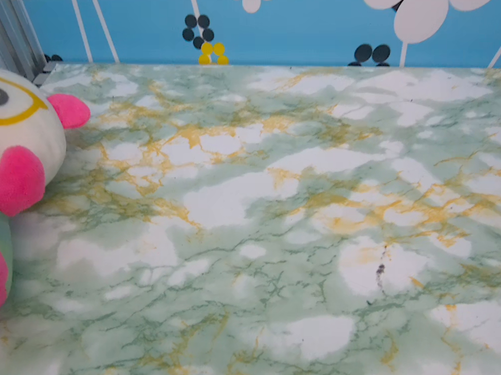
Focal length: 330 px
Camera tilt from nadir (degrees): 45°
